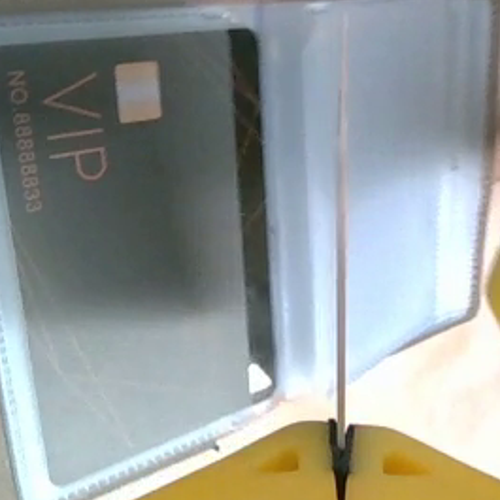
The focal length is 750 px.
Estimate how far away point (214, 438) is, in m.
0.170
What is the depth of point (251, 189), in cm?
16.1
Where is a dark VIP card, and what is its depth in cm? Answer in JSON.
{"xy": [129, 136], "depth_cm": 14.0}
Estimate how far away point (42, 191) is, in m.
0.132
